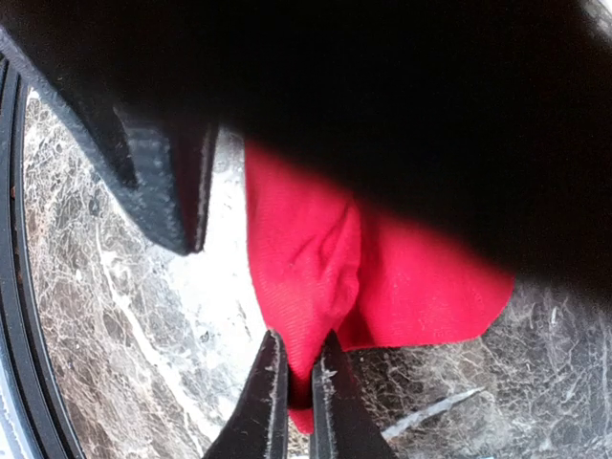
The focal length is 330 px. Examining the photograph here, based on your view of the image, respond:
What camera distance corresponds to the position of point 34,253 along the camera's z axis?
0.139 metres

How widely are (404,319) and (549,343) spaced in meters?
0.057

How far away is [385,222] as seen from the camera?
0.093m

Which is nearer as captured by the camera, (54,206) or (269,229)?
(269,229)

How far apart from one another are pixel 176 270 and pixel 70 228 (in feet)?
0.228

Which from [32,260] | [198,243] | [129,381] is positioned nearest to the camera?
[198,243]

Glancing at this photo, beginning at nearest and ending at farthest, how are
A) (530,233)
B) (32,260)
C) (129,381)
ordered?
(530,233)
(129,381)
(32,260)

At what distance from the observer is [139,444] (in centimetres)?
11.1

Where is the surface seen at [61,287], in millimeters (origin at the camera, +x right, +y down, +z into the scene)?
(-115, 28, 131)

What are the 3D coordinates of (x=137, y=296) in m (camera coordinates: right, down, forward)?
(-0.064, 0.027, 0.120)

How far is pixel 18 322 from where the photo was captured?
0.136 metres

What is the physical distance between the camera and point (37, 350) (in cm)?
13.0

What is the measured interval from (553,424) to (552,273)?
0.057 metres

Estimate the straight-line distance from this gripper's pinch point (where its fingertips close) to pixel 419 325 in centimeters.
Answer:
3.6

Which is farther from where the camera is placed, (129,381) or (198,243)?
(129,381)

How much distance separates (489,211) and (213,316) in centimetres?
10.1

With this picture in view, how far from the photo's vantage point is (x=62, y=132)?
14.8 centimetres

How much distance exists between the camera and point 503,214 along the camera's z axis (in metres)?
0.094

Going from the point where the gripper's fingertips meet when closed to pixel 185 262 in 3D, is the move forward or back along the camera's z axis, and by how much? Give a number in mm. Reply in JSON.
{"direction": "forward", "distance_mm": 37}

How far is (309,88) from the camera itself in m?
0.097

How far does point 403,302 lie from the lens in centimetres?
9.0

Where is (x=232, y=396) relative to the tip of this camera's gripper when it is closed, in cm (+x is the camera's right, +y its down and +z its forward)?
(-2.4, 3.0, 2.5)

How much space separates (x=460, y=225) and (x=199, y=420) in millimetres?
115

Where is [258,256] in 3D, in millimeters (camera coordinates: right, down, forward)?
(-9, 7, 80)

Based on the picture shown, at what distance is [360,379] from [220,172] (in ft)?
0.291

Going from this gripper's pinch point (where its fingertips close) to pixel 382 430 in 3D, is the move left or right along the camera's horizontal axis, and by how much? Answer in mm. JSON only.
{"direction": "right", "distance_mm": 28}

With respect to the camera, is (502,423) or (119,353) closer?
(502,423)
